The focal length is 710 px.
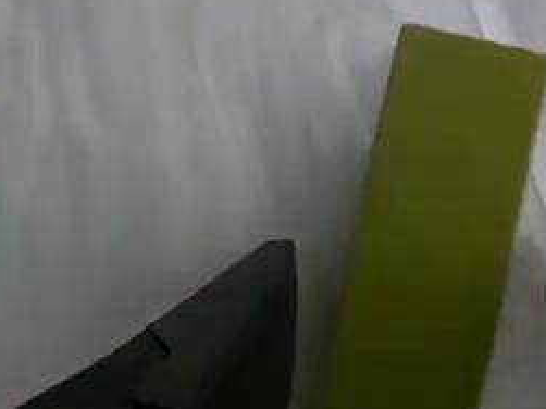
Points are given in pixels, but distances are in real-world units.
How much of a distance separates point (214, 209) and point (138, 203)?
1.4 centimetres

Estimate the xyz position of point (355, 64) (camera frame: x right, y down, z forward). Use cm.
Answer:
(1.5, -2.5, 12.4)

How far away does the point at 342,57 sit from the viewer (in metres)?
0.125

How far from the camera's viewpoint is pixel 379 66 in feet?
0.406

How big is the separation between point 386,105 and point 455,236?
2.3cm

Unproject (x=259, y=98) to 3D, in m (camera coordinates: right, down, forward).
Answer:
(-0.002, -0.019, 0.127)

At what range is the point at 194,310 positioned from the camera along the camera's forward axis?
81mm

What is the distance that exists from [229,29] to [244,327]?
69 millimetres

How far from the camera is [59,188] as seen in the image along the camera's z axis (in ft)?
0.429

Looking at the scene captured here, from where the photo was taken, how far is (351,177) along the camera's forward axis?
0.124m

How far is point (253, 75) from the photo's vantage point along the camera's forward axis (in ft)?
0.416

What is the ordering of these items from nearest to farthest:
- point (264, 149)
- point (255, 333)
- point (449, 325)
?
1. point (255, 333)
2. point (449, 325)
3. point (264, 149)

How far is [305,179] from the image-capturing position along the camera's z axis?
125 mm

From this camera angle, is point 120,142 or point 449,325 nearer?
point 449,325

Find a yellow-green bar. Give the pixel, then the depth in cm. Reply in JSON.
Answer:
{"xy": [431, 275], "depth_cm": 10.7}

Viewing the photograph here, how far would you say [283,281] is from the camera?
0.298ft

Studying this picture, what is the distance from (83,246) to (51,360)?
0.020 metres

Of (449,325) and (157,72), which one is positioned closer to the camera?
(449,325)
